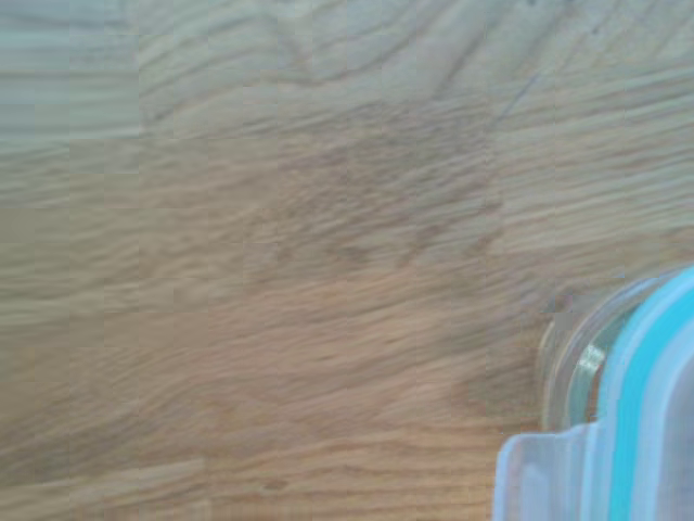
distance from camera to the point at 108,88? About 18.7 cm.
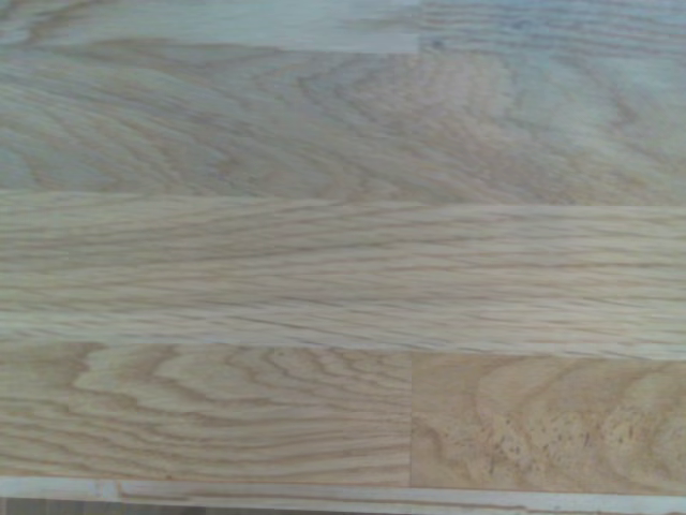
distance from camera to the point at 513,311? About 21.2 cm.
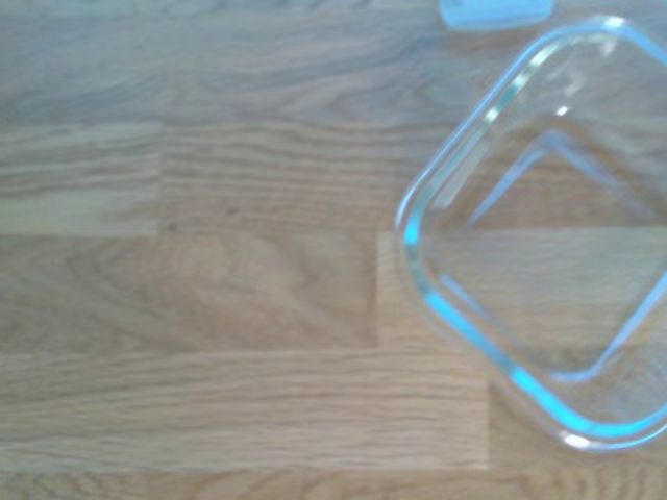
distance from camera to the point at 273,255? About 28.2 cm.
